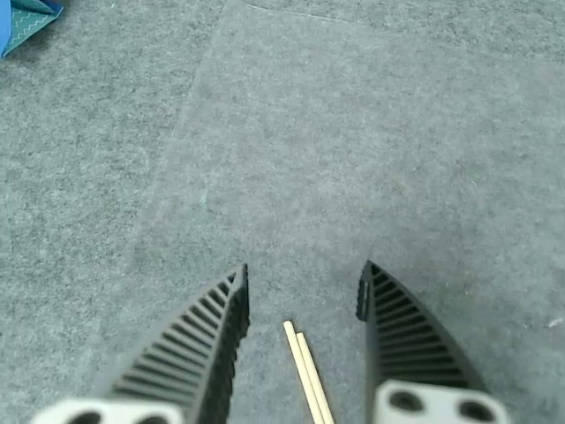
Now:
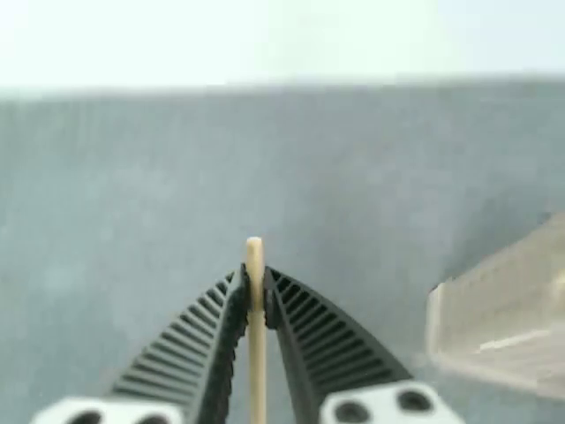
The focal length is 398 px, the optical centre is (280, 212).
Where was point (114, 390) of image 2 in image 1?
on the gripper
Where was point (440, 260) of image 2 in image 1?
out of view
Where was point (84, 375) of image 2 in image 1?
[274, 192]
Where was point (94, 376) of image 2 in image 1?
[283, 196]
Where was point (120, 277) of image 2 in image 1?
[326, 111]
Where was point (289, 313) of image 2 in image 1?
on the gripper
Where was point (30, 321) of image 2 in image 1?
[232, 127]
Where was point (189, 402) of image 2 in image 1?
on the gripper
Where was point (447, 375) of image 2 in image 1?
out of view
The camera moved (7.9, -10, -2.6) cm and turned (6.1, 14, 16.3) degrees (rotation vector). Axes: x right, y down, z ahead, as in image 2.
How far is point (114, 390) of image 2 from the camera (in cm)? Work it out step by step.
Same point in image 1: it moves with the camera, so can't triangulate
Depth: about 8.1 cm
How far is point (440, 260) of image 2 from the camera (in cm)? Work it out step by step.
Same point in image 1: out of view, so can't triangulate
Depth: about 38.7 cm
